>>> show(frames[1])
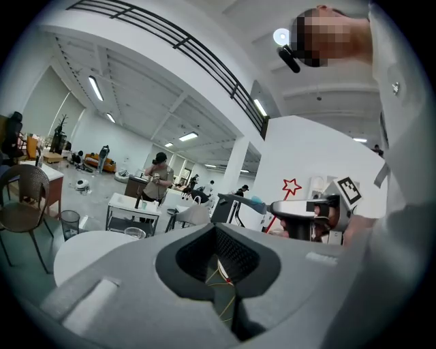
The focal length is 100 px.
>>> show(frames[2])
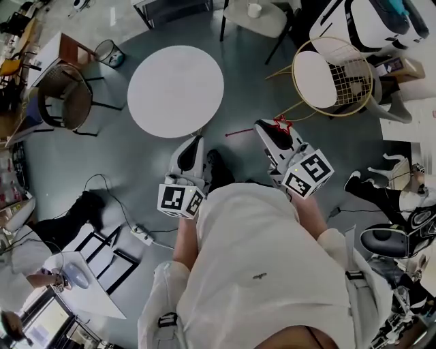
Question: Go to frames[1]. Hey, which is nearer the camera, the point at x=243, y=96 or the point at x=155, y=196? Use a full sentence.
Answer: Of the point at x=243, y=96 and the point at x=155, y=196, the camera is closer to the point at x=155, y=196.

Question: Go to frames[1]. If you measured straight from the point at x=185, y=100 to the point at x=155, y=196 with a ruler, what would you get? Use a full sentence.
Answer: The point at x=185, y=100 and the point at x=155, y=196 are 211cm apart.

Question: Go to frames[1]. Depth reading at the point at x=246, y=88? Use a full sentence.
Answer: In camera coordinates, the point at x=246, y=88 has a depth of 246cm.

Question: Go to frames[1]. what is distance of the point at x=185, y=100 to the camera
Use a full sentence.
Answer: The camera's distance to the point at x=185, y=100 comes out to 197cm.

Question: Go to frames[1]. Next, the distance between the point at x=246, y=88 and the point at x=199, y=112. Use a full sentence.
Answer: distance from the point at x=246, y=88 to the point at x=199, y=112 is roughly 164cm

